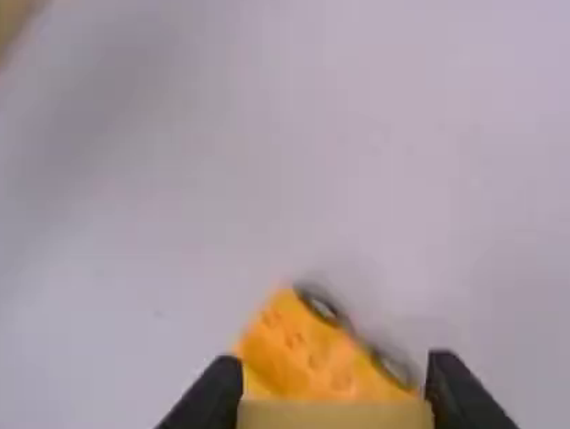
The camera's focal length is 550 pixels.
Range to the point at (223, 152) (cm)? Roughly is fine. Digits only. 36
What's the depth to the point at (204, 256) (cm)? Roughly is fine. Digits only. 35
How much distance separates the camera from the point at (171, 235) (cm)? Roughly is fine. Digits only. 36
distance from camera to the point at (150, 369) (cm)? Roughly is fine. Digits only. 35
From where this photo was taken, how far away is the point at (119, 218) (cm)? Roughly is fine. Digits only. 38
